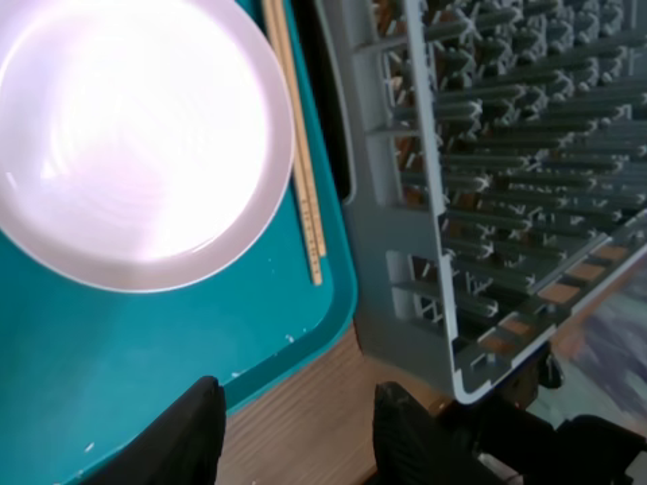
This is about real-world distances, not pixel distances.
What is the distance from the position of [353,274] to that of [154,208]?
0.167 meters

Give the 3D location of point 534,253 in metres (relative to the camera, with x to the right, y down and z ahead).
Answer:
(0.202, 0.011, 0.429)

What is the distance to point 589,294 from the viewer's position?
43.2 cm

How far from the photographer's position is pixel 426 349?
13.22 inches

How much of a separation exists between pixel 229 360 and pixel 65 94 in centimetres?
20.6

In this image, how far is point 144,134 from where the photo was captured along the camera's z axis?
258 mm

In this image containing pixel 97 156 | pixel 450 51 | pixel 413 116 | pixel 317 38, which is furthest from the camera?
pixel 450 51

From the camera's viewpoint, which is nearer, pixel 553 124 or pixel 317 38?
pixel 317 38

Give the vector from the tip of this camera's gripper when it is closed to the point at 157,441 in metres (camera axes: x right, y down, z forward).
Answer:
(-0.019, -0.004, -0.031)

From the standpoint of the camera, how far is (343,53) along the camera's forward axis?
0.282 metres

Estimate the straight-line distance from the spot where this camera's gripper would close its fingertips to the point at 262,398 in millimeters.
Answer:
281

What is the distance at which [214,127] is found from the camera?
11.14 inches

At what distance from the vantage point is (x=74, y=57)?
0.229 m

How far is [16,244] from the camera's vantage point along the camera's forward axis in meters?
0.212

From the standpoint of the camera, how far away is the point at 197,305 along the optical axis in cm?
30.1

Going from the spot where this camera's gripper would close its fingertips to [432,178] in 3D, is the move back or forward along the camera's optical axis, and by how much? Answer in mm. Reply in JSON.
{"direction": "forward", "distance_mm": 175}

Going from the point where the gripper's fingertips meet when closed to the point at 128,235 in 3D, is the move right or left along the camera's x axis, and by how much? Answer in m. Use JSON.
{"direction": "left", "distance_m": 0.113}

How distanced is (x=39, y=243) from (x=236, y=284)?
131 millimetres

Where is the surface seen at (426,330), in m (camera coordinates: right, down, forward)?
(0.076, 0.065, 0.327)

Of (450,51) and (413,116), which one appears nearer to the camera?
(413,116)

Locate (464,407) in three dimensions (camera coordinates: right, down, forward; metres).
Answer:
(0.157, 0.185, 0.495)

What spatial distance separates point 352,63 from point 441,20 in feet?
0.452

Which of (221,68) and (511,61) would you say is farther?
(511,61)

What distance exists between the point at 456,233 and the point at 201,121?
10.48 inches

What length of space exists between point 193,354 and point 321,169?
0.163 metres

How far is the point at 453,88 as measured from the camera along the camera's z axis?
0.397 metres

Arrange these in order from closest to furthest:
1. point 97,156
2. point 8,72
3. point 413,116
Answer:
1. point 8,72
2. point 97,156
3. point 413,116
